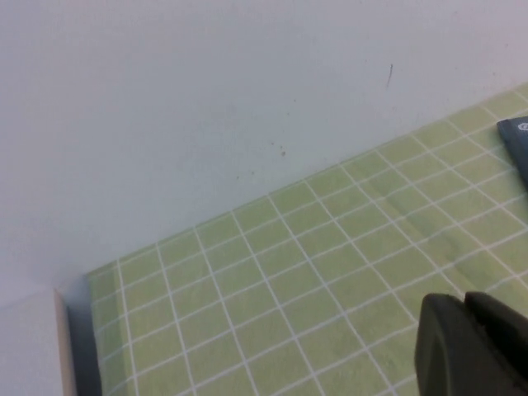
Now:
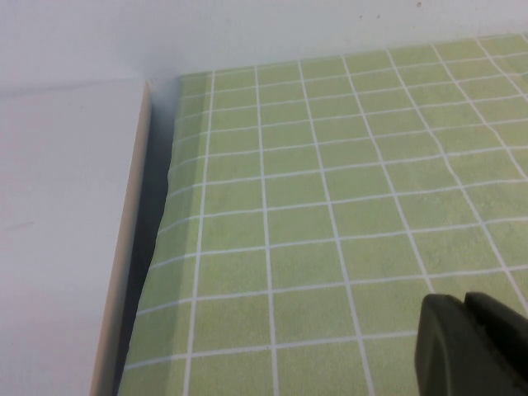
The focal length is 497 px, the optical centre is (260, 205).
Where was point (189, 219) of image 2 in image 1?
out of view
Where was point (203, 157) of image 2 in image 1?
[132, 379]
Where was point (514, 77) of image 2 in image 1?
[381, 202]
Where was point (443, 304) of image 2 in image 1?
on the gripper
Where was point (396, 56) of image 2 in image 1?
[278, 201]
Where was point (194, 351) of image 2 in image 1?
out of view
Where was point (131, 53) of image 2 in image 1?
[32, 273]
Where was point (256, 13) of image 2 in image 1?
[142, 205]
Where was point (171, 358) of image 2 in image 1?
out of view
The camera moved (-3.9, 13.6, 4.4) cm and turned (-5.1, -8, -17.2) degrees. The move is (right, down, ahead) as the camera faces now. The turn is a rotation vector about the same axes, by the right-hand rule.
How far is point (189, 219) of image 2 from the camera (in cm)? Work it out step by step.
Match in image 1: out of view, so can't triangulate
Depth ≈ 41.9 cm
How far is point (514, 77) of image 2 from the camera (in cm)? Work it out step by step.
Match in image 1: (381, 202)
Lens distortion: small
Corrected for the turn = (381, 202) rotated by (5.1, 8, 17.2) degrees = (459, 205)
Parallax in y = 205 - 77 = 128 px
Pixels from centre = 205 - 205 = 0 px
Depth = (focal length × move down - pixels from centre × move ahead) / parallax = (497 × 13.6 - 0 × 4.4) / 128 = (6759.2 - 0) / 128 = 6759.2 / 128 = 52.8 cm
